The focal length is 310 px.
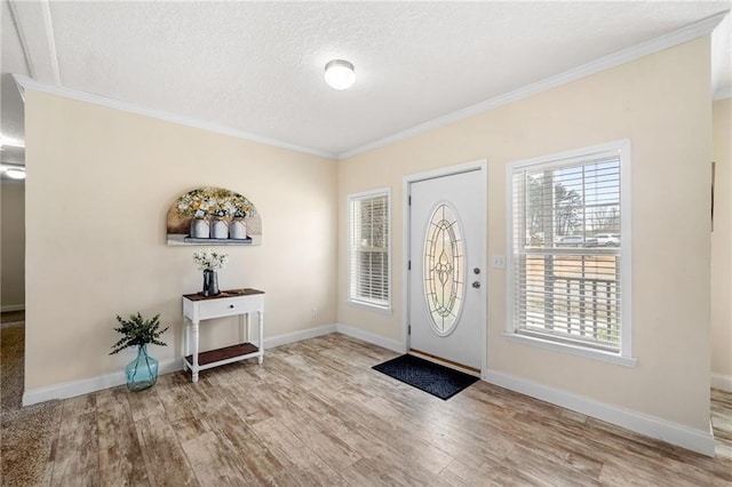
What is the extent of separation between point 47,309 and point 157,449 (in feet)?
5.52

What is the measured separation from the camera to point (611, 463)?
1.92 metres

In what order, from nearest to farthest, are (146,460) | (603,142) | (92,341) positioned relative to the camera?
1. (146,460)
2. (603,142)
3. (92,341)

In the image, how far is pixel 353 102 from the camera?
3.04 meters

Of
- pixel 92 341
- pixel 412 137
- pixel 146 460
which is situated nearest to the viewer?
pixel 146 460

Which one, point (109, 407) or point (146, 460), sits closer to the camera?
point (146, 460)

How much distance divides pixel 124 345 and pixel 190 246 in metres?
1.11

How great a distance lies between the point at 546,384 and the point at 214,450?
2585mm

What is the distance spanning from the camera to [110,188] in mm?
2969

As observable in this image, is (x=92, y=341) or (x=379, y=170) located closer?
(x=92, y=341)

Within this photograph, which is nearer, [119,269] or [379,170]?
[119,269]

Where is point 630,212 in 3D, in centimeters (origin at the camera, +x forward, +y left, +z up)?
(226, -191, 23)

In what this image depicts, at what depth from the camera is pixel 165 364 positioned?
323 centimetres

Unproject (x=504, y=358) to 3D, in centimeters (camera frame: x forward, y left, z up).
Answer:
(290, -129, -106)

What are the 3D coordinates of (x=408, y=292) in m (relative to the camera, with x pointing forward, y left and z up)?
(3.85, -0.53, -0.60)

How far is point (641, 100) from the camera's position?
2232 millimetres

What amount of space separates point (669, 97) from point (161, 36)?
344 centimetres

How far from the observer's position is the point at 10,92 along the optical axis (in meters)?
2.79

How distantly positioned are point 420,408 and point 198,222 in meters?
2.85

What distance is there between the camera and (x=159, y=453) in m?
2.03

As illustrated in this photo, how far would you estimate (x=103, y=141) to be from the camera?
115 inches

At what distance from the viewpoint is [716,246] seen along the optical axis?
111 inches

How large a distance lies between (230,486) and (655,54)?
387cm
